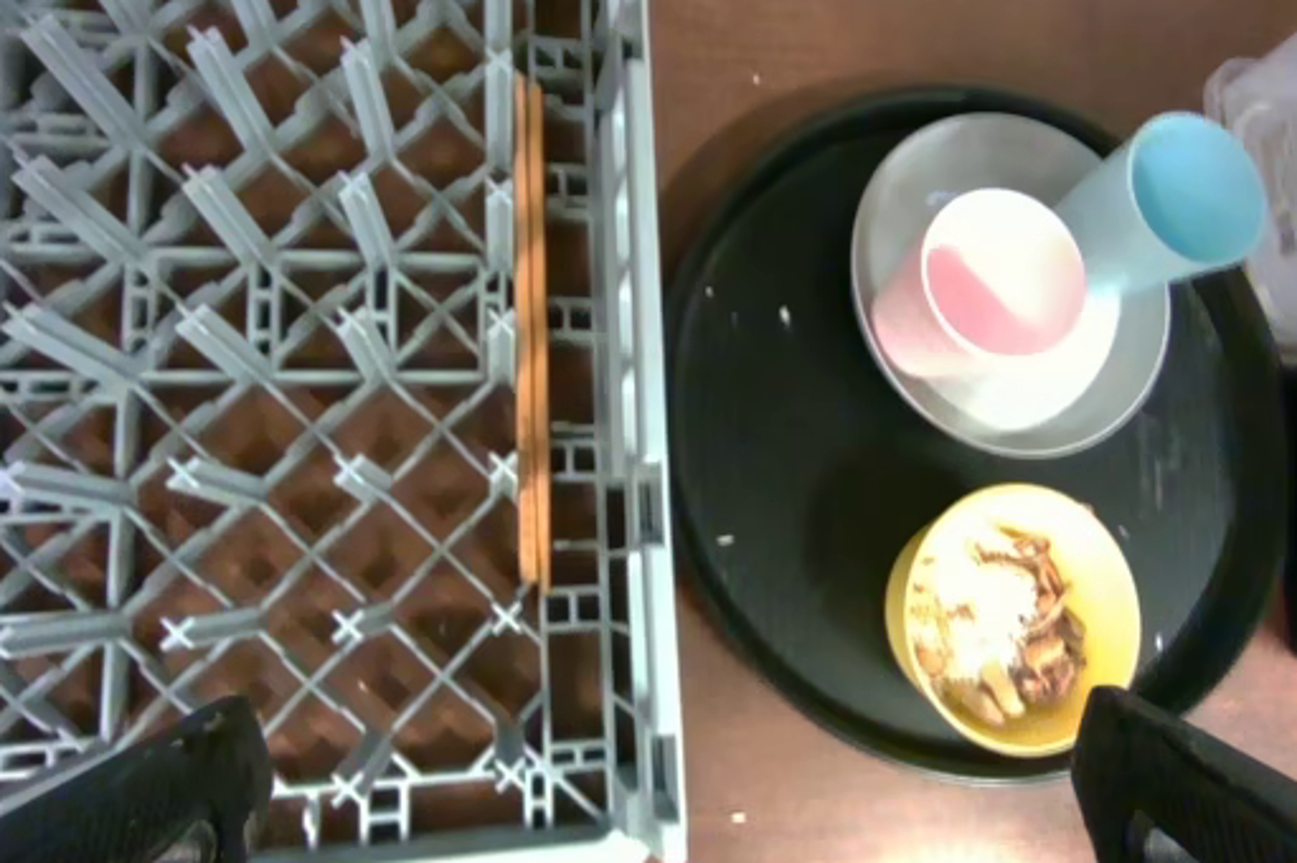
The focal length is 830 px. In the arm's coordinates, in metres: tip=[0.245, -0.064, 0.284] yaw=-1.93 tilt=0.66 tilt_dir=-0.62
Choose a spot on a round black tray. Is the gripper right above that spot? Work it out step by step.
Round black tray: at (818, 470)
Going straight down, the gripper lands at: (549, 632)
Offset right in the image ≈ 0.133 m
Offset up in the image ≈ 0.079 m
Image right, in the arm's axes = (cos(yaw), sin(yaw)) = (cos(-1.93), sin(-1.93)) = (-0.352, -0.936)
Image up, in the arm's axes = (-sin(yaw), cos(yaw)) = (0.936, -0.352)
Move = offset right · image right + offset up · image up = 0.133 · (-0.352, -0.936) + 0.079 · (0.936, -0.352) = (0.027, -0.152) m
Goal = tip + move = (0.245, -0.064) + (0.027, -0.152) = (0.272, -0.216) m
Distance to move = √(0.027² + (-0.152)²) = 0.154 m
Lined up (within 0.02 m)? 0.154 ≥ 0.02, so no
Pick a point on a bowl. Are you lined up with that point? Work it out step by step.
Bowl: at (1034, 508)
Going straight down, the gripper lands at: (549, 632)
Offset right in the image ≈ 0.231 m
Offset up in the image ≈ 0.058 m
Image right, in the arm's axes = (cos(yaw), sin(yaw)) = (cos(-1.93), sin(-1.93)) = (-0.352, -0.936)
Image up, in the arm's axes = (-sin(yaw), cos(yaw)) = (0.936, -0.352)
Move = offset right · image right + offset up · image up = 0.231 · (-0.352, -0.936) + 0.058 · (0.936, -0.352) = (-0.027, -0.237) m
Goal = tip + move = (0.245, -0.064) + (-0.027, -0.237) = (0.218, -0.301) m
Distance to move = √((-0.027)² + (-0.237)²) = 0.239 m
Lined up (within 0.02 m)? 0.239 ≥ 0.02, so no
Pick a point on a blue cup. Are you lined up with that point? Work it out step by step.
Blue cup: at (1163, 214)
Going straight down, the gripper lands at: (549, 632)
Offset right in the image ≈ 0.282 m
Offset up in the image ≈ 0.197 m
Image right, in the arm's axes = (cos(yaw), sin(yaw)) = (cos(-1.93), sin(-1.93)) = (-0.352, -0.936)
Image up, in the arm's axes = (-sin(yaw), cos(yaw)) = (0.936, -0.352)
Move = offset right · image right + offset up · image up = 0.282 · (-0.352, -0.936) + 0.197 · (0.936, -0.352) = (0.085, -0.333) m
Goal = tip + move = (0.245, -0.064) + (0.085, -0.333) = (0.330, -0.397) m
Distance to move = √(0.085² + (-0.333)²) = 0.344 m
Lined up (within 0.02 m)? 0.344 ≥ 0.02, so no
